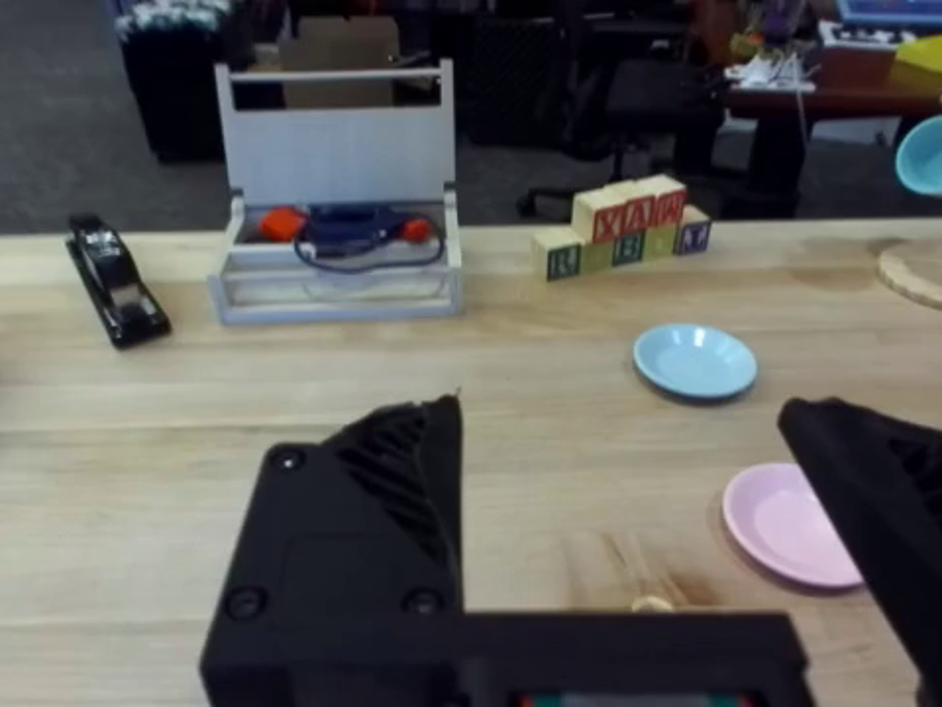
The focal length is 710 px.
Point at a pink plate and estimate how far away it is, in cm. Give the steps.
Position in the image: (782, 523)
Endpoints: (746, 468), (815, 589)
Apparent size = sqrt((815 - 746)^2 + (589 - 468)^2) = 139 px
Real size ≈ 7.4 cm
Depth = focal length * real size / apparent size = 710 * 7.4 / 139 = 37.8 cm
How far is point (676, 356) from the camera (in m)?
0.490
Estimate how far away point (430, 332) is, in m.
0.524
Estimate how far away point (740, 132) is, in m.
3.191
